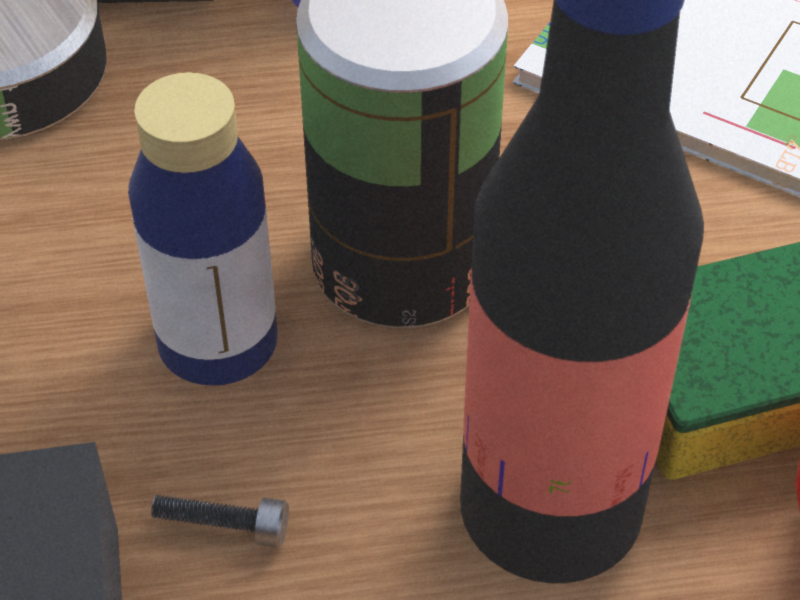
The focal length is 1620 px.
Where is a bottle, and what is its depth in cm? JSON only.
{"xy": [202, 232], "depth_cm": 50.1}
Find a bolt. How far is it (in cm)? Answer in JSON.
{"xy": [229, 516], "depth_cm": 51.6}
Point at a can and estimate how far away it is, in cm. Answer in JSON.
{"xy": [398, 148], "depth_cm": 50.3}
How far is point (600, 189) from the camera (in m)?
0.39
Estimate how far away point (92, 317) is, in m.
0.58
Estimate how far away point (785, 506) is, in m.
0.53
